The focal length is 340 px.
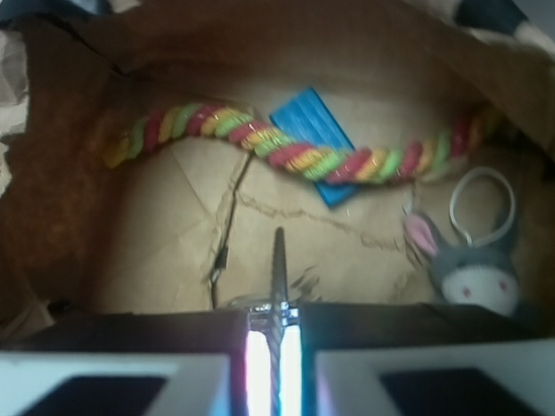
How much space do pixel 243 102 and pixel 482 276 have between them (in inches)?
6.01

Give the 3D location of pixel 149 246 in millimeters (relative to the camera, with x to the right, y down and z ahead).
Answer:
(-80, 24, 205)

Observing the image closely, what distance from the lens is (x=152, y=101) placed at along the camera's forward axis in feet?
0.69

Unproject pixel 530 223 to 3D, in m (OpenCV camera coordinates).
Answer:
(0.130, 0.008, 0.168)

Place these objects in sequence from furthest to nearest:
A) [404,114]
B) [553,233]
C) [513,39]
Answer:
[404,114] > [553,233] > [513,39]

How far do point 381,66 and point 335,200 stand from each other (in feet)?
0.26

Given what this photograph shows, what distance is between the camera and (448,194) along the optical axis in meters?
0.18

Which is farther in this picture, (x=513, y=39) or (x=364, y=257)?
(x=364, y=257)

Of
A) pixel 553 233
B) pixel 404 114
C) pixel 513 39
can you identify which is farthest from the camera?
pixel 404 114

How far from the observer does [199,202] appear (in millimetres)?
204

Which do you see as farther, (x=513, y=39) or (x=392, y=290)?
(x=392, y=290)

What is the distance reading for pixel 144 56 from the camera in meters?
0.19

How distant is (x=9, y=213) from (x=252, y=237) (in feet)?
0.43

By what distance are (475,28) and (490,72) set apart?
36 mm

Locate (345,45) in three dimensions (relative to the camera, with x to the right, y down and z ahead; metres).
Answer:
(0.036, -0.086, 0.177)

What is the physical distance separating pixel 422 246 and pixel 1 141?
0.20 m

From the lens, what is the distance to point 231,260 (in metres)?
0.20

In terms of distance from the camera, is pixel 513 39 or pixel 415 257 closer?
pixel 513 39

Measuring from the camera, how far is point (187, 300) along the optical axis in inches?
7.84

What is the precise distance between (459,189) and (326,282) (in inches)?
3.53

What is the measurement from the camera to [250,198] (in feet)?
0.67

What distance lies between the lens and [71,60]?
0.15 m

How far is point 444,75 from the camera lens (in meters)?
0.17
